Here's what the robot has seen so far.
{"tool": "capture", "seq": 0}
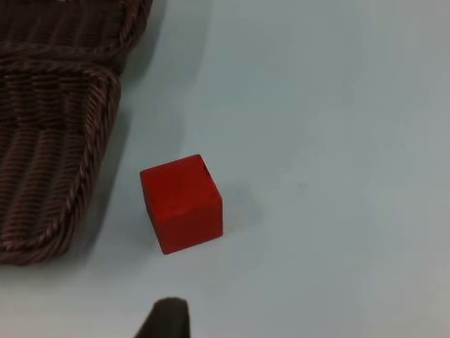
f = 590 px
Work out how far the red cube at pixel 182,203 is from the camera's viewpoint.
about 0.427 m

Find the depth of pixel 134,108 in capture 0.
about 0.564 m

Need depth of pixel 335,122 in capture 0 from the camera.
about 0.544 m

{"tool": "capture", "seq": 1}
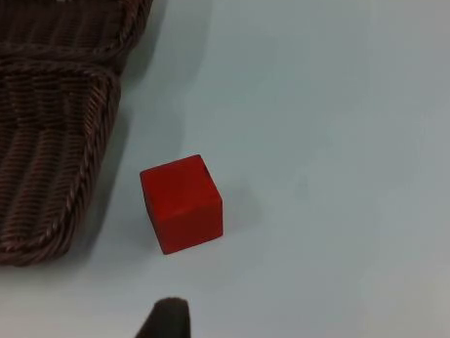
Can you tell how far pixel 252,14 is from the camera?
about 0.654 m

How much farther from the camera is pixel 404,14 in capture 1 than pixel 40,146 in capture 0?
0.127 m

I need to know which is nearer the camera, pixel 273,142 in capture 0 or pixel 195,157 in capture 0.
pixel 195,157 in capture 0

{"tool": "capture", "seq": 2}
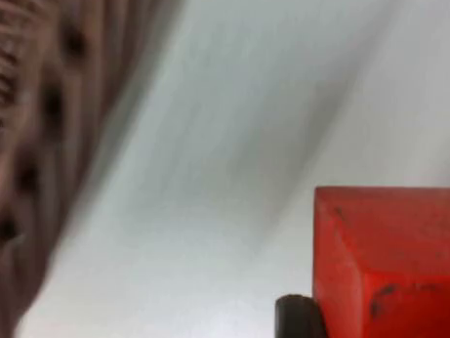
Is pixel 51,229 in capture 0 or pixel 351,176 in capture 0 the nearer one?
pixel 51,229 in capture 0

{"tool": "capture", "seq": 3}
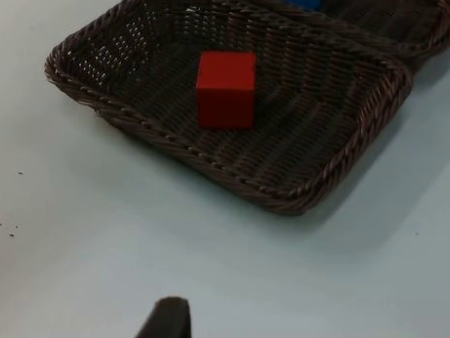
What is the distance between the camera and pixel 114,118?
about 0.495 m

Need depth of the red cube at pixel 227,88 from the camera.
about 0.505 m

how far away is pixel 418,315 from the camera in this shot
about 0.425 m

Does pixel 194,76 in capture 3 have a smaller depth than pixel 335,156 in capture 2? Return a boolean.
false

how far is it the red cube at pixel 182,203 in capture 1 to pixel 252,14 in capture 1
about 0.304 m

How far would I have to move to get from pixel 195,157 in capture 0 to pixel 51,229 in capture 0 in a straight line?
about 0.121 m

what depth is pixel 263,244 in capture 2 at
about 0.160 m

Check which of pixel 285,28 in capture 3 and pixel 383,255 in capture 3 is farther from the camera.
pixel 285,28 in capture 3

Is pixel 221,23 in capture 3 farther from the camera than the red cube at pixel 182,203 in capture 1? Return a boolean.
true

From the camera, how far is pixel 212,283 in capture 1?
about 0.439 m

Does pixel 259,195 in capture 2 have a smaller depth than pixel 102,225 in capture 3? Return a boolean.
true

